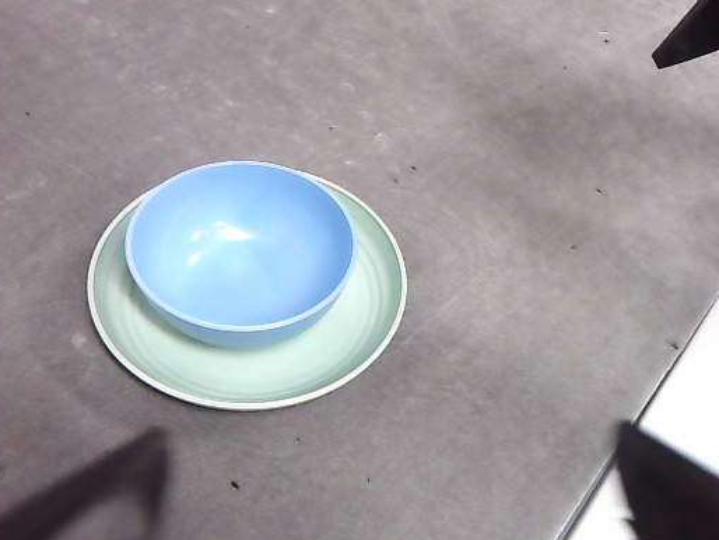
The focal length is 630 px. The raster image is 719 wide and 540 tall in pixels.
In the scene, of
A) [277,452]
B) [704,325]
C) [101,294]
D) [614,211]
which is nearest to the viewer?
[277,452]

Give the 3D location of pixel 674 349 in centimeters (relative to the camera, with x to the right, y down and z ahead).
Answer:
(22.9, 5.8, 45.1)

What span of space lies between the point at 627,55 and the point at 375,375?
517 millimetres

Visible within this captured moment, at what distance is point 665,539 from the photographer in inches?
3.80

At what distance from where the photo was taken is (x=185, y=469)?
35.7 centimetres

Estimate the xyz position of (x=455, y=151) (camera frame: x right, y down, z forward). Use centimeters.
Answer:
(8.5, -10.4, 56.0)

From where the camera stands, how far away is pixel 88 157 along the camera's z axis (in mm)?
501

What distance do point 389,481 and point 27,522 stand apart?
296 millimetres

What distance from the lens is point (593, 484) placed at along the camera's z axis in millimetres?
380

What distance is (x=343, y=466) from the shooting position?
36.7 centimetres

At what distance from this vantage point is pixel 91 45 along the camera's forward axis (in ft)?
1.928

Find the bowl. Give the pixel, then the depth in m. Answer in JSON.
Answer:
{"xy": [239, 248], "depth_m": 0.448}

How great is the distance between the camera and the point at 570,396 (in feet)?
1.359

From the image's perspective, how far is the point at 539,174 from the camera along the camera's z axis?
1.824 ft

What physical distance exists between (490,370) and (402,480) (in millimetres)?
100

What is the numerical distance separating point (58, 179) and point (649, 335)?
1.470 feet

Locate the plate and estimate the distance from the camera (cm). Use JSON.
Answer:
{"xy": [356, 332], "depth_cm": 41.7}

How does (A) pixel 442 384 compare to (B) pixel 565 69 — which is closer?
(A) pixel 442 384

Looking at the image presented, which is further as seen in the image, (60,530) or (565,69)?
(565,69)
